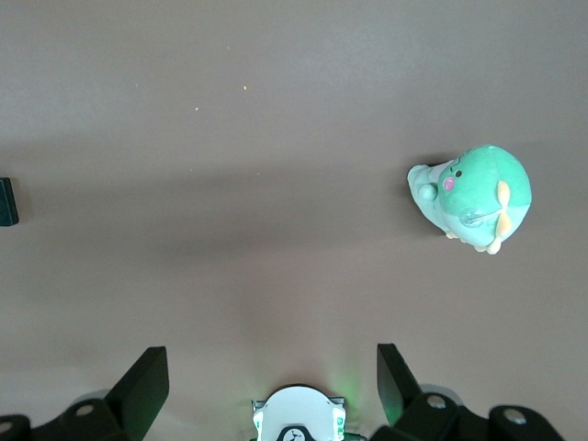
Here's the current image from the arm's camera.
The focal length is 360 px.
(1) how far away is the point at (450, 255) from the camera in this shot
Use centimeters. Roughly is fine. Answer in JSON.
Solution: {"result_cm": 61}
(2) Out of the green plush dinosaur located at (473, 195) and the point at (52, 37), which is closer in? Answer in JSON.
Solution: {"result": "green plush dinosaur located at (473, 195)"}
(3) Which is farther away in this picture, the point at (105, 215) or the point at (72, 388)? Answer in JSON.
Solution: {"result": "point at (72, 388)"}
